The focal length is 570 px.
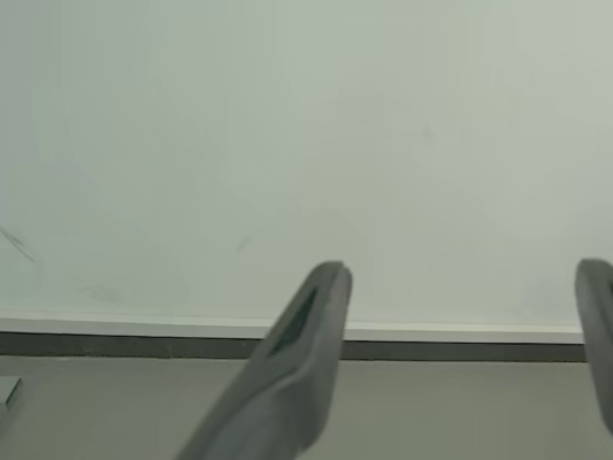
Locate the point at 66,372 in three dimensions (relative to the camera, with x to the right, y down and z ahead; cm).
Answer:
(-28.8, 17.3, 79.0)

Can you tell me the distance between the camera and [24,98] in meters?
0.64

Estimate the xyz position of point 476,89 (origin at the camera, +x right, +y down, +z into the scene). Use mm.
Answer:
(184, -156, 596)

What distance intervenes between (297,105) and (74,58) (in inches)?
8.56

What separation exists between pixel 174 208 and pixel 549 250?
1.531 feet

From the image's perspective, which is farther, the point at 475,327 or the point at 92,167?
the point at 475,327

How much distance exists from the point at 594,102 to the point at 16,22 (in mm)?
599

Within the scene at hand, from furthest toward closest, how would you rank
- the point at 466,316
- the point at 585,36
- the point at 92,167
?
the point at 466,316
the point at 92,167
the point at 585,36

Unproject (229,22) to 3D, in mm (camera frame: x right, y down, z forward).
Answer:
(-75, -206, 579)

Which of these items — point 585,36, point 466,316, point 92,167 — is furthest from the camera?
point 466,316

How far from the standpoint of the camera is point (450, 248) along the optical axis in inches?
28.03

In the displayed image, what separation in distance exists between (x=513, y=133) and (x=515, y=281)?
0.22m

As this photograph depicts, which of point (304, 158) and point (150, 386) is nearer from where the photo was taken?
point (304, 158)

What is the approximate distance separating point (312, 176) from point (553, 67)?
301 millimetres

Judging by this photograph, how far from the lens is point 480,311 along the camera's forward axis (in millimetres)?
768

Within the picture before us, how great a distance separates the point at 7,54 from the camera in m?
0.61

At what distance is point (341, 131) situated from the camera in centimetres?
63.3

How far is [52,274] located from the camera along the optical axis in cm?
75.3

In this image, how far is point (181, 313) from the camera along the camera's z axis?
2.562 feet

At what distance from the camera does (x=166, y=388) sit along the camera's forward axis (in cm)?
76.5

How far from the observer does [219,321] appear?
2.574 feet

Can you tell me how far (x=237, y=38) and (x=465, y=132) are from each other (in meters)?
0.26

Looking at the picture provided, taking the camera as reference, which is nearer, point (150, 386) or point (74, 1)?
point (74, 1)
